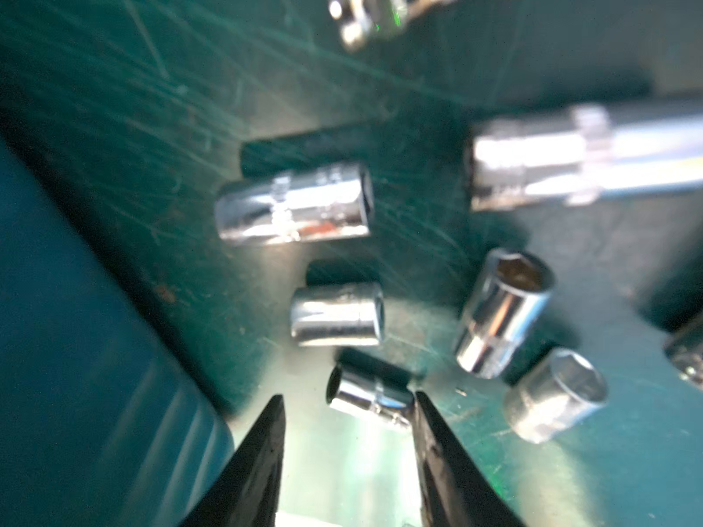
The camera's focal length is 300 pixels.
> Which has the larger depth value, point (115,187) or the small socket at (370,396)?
the small socket at (370,396)
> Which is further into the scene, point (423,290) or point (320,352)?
point (320,352)
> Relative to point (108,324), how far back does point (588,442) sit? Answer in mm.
35 millimetres
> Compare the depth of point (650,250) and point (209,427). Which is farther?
point (209,427)
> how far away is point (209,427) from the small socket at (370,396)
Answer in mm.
66 millimetres
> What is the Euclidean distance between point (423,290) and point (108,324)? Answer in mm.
76 millimetres
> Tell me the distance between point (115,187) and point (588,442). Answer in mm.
156 millimetres
